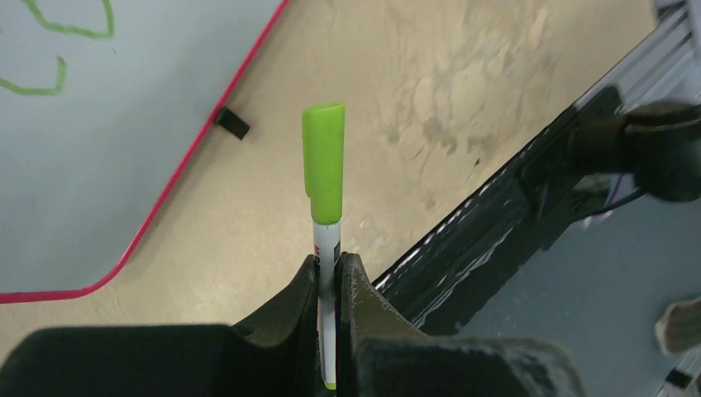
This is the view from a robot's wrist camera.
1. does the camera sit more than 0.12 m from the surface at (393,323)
nope
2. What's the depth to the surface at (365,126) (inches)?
Close to 12.9 in.
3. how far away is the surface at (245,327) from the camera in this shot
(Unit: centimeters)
7.5 cm, roughly.
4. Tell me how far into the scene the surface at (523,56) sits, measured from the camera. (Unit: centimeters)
Roughly 40.1 cm from the viewpoint.
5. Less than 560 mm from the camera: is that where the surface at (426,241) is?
yep
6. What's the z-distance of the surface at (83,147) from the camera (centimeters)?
It's 17.4 cm away.
